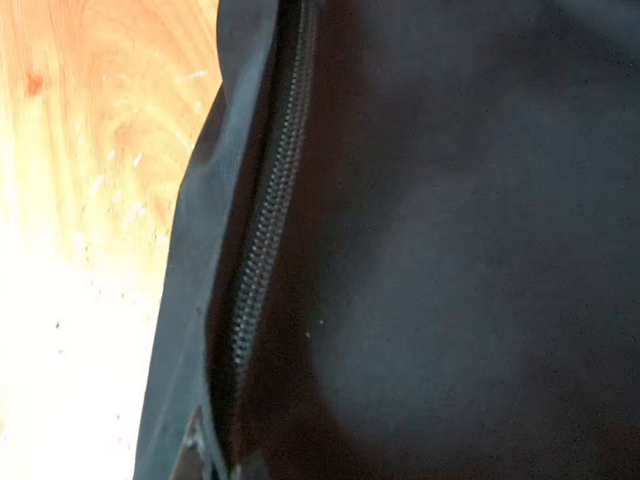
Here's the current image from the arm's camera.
- Which is at less depth: the point at <628, 428> or the point at <167, 10>?
- The point at <628, 428> is the nearer one.
- Which is at less depth: the point at <14, 475> or the point at <46, 194>?
- The point at <14, 475> is the nearer one.
- Tell me the distance from the viewpoint to the point at <21, 156>. Give it in cm.
- Maybe 19.8 cm.
